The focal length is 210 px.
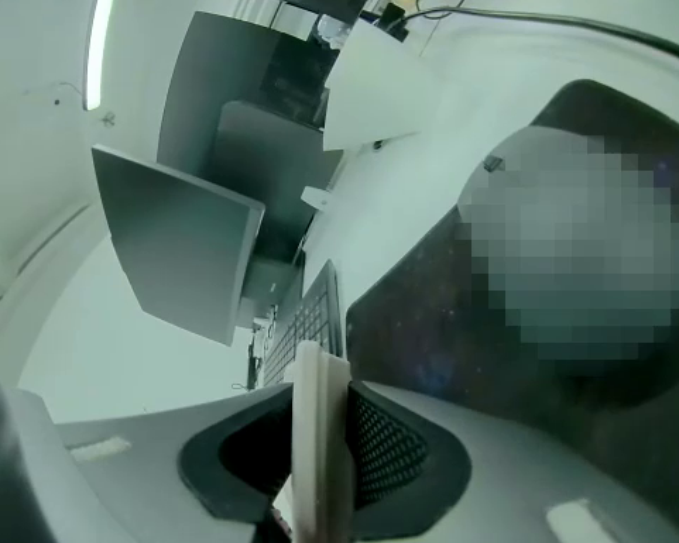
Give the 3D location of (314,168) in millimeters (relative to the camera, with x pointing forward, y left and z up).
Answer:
(387, 48, 198)

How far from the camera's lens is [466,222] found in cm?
8.6

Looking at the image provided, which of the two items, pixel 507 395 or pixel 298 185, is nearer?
pixel 507 395

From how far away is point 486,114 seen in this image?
4.41 inches

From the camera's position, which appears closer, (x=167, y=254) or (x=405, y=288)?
(x=405, y=288)

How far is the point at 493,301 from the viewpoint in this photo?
0.084m

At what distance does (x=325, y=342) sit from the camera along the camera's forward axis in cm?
21.3

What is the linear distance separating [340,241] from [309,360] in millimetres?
223

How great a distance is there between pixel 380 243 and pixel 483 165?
0.121 meters

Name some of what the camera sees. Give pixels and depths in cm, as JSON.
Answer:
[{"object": "calculator", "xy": [311, 391], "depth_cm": 8.8}]

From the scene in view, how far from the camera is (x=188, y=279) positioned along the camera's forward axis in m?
0.382

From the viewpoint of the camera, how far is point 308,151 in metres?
0.362

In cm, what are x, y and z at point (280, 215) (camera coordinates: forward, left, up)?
(46.1, 13.2, 12.7)

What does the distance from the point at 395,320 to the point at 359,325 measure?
0.050m

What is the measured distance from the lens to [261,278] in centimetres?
48.6

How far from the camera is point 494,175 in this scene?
0.233 ft

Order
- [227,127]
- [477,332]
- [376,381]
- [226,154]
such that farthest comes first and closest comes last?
1. [226,154]
2. [227,127]
3. [376,381]
4. [477,332]

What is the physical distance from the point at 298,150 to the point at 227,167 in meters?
0.142
